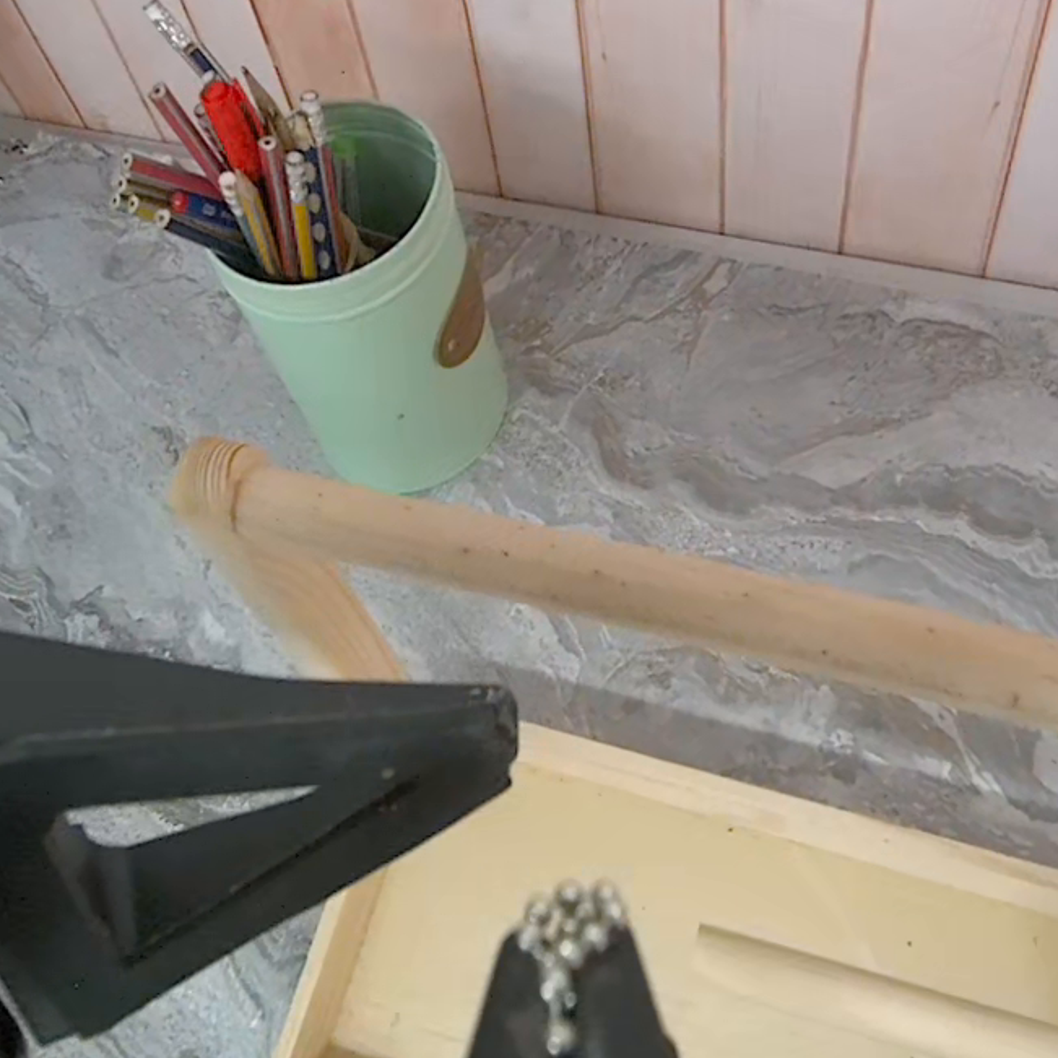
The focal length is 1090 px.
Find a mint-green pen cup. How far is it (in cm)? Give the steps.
Location: (379, 345)
Endpoints: (270, 360), (470, 243)
Size in the image = √((470 - 270)² + (360 - 243)²) = 232 px
Real size ≈ 9.9 cm
Depth = focal length × real size / size in the image = 1090 × 9.9 / 232 = 46.5 cm
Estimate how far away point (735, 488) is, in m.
0.54
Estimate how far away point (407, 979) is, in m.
0.44
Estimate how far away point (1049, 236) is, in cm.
55.5
